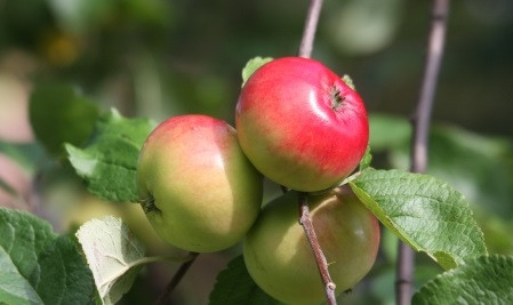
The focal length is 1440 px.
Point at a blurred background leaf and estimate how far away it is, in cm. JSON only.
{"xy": [61, 115], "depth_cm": 87.8}
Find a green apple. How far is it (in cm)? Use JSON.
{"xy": [198, 184], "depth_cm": 63.3}
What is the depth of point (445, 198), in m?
0.658
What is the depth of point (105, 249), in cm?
64.5
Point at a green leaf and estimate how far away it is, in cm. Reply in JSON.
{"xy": [422, 214], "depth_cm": 65.4}
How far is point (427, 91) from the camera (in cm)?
90.5
